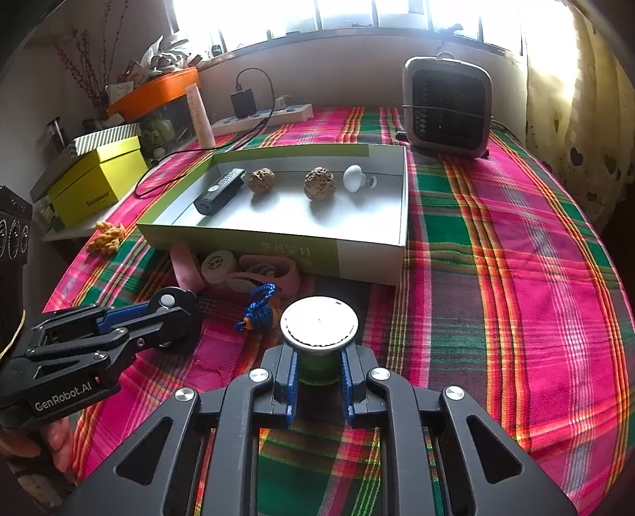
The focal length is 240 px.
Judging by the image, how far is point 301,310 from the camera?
0.359ft

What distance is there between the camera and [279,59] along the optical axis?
45.9 centimetres

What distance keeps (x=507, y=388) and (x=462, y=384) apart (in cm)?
3.0

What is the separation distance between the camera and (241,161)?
0.28 meters

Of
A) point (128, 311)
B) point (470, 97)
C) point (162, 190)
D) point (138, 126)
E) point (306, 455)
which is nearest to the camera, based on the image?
point (306, 455)

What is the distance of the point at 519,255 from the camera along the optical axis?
14.7cm

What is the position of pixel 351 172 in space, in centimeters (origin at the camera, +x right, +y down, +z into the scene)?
(3.2, -8.4, 20.7)

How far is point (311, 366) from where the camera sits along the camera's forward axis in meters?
0.10

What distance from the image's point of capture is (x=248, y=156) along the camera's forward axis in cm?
26.8

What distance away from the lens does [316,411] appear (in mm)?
107

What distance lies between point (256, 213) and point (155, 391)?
17.5 cm

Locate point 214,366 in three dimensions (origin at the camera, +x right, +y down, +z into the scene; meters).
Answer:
(-0.061, 0.060, 0.130)

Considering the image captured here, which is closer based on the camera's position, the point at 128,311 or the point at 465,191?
the point at 128,311

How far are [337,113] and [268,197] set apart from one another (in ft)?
1.16

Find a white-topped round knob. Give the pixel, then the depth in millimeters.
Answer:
(318, 322), 104 millimeters

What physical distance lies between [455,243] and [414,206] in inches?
2.16

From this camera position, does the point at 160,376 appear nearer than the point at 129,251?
Yes

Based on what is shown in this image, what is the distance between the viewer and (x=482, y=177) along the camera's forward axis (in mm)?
226

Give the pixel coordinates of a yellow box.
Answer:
(99,185)
